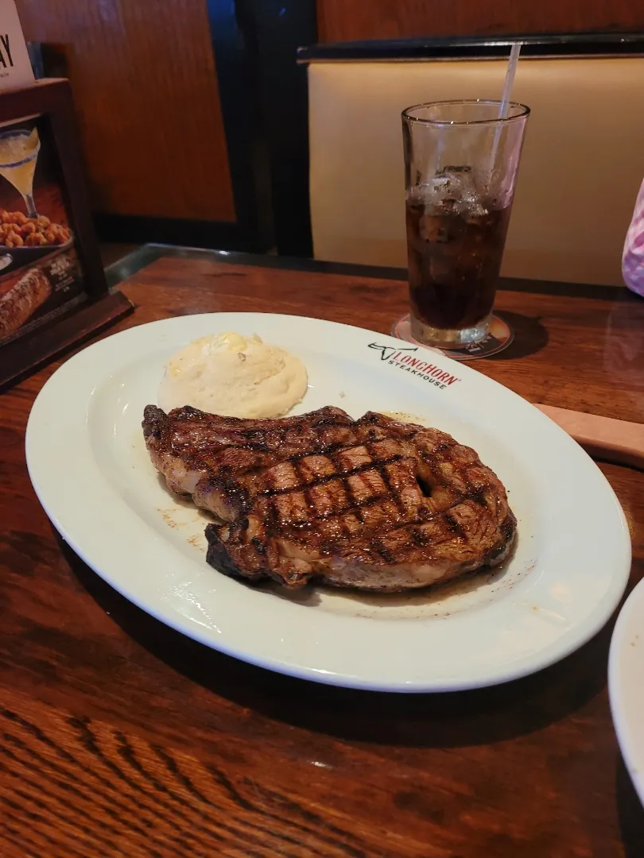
true distance the tall drinking glass at (458, 213) to the white drinking straw at (505, 98): 8 centimetres
the tall drinking glass actual length: 17 centimetres
lens-to-tall drinking glass distance: 59 centimetres
the white drinking straw at (505, 98) camera depth: 58 centimetres
